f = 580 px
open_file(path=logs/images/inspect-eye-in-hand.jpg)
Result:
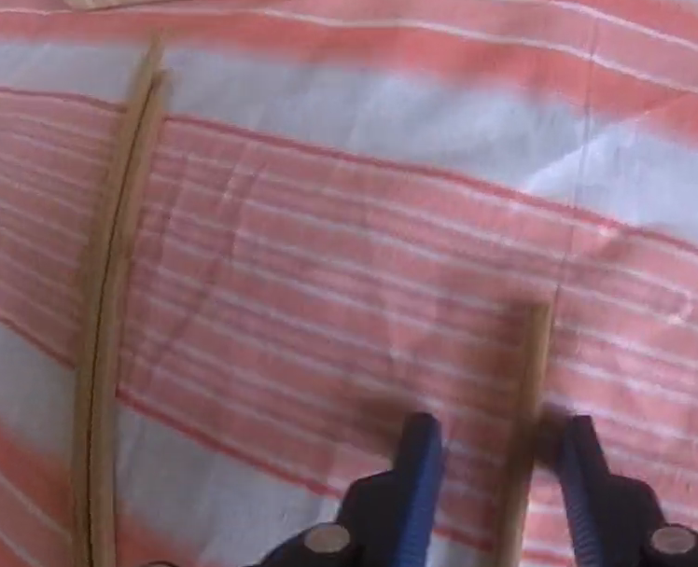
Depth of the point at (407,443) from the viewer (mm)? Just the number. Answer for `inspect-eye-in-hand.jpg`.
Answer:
107
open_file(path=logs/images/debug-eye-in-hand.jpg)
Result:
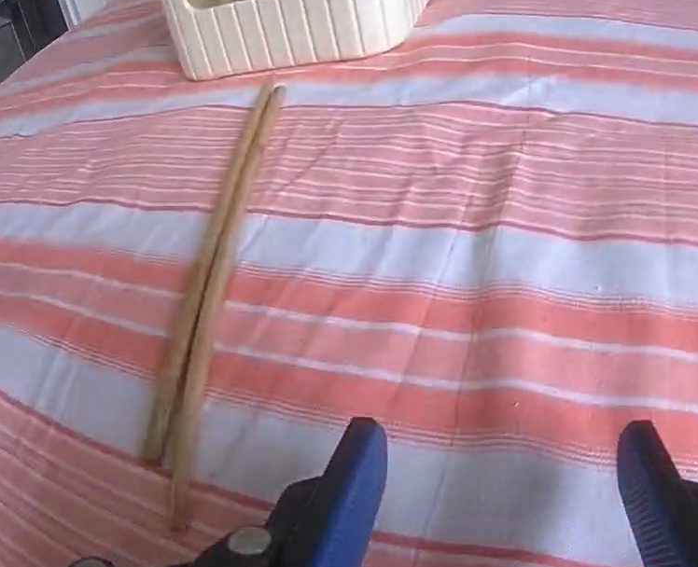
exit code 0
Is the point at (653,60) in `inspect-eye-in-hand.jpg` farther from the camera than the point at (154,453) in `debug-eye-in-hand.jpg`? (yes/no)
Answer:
no
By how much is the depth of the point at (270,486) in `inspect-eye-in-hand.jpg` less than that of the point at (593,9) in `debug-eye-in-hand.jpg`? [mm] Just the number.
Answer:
172
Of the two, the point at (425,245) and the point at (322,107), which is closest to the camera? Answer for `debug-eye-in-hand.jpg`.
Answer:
point at (425,245)
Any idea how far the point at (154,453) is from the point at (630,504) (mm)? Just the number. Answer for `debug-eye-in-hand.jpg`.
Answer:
133
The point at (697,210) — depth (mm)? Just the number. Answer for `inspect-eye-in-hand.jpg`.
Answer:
121
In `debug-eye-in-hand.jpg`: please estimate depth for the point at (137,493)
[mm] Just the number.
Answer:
156
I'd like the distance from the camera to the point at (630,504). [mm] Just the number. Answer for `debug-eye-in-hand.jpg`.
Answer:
97
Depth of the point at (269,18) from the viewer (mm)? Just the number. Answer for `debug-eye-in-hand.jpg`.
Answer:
316
